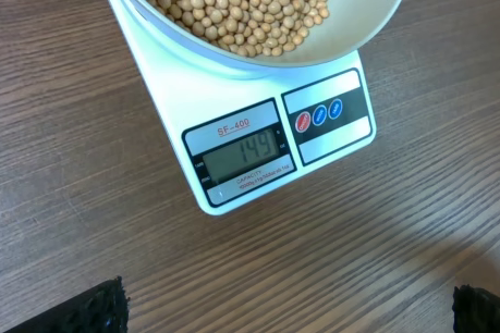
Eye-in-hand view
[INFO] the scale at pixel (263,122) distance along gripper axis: 16 centimetres.
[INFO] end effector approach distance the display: 15 centimetres.
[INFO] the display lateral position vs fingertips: Left 4 centimetres.
